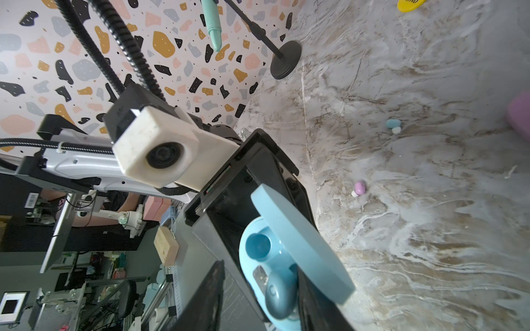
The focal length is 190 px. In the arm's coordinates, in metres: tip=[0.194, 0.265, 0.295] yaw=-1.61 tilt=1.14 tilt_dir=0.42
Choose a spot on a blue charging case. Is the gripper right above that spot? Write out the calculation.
Blue charging case: pixel (271, 266)
Where the gripper would land: (268, 269)
Error right in the image ≈ 0.001 m
Error up in the image ≈ 0.001 m
Image right, in the arm's axes = (cos(yaw), sin(yaw)) = (cos(-1.61), sin(-1.61)) = (-0.039, -0.999)
Image up, in the arm's axes = (-sin(yaw), cos(yaw)) = (0.999, -0.039)
Move = error right · image right + error up · image up = 0.001 · (-0.039, -0.999) + 0.001 · (0.999, -0.039) = (0.001, -0.001) m
New position = tip + move = (0.194, 0.265) + (0.001, -0.001) = (0.195, 0.264) m
Length of the move = √(0.001² + (-0.001)²) = 0.001 m
Lined up (within 0.02 m)? 0.001 < 0.02, so yes
